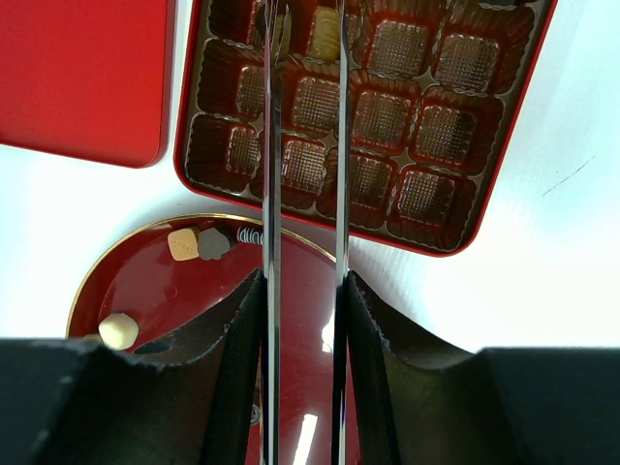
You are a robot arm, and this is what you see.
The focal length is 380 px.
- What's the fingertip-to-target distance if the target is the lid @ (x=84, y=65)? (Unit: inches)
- Close to 10.5 in.
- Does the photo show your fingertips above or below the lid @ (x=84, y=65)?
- In the photo, the fingertips are below the lid @ (x=84, y=65).
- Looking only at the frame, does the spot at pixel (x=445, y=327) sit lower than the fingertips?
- Yes.
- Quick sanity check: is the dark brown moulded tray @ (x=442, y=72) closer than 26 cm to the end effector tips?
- Yes.
